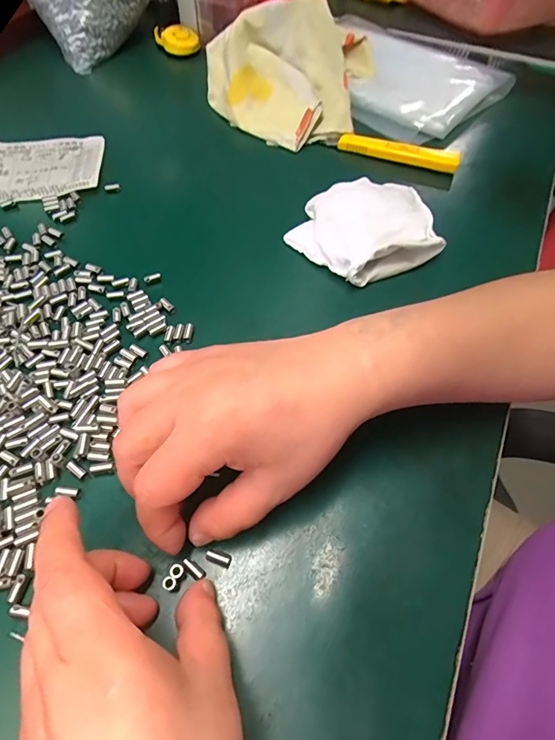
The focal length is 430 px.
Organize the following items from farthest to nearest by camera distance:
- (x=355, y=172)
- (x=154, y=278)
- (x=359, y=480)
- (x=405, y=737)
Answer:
(x=355, y=172) > (x=154, y=278) > (x=359, y=480) > (x=405, y=737)

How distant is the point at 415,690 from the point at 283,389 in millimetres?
148

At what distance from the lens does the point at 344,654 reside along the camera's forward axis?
201mm

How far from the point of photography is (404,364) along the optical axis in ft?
0.67

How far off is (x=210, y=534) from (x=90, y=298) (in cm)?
19.6

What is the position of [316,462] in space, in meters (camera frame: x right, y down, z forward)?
(0.018, 0.042, 0.197)

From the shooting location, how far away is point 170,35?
0.51m

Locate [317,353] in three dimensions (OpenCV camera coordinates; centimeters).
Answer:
(1.9, -0.8, 20.6)

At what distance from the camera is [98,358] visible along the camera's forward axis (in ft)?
0.92

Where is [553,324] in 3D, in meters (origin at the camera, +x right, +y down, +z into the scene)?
(0.155, -0.025, 0.242)

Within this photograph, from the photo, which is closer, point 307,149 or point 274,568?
point 274,568

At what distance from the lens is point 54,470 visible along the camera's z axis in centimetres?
24.1

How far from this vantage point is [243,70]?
0.44 m

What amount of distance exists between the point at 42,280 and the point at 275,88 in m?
0.30

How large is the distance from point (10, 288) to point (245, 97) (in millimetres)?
295

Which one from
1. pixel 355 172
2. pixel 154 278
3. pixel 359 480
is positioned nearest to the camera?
pixel 359 480

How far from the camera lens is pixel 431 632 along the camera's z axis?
0.21 meters

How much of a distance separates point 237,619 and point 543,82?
0.67m

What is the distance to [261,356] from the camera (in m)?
0.20

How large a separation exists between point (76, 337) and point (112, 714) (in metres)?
0.21

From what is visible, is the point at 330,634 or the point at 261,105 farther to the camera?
the point at 261,105

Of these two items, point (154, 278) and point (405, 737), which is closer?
point (405, 737)

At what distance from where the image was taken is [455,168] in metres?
0.40
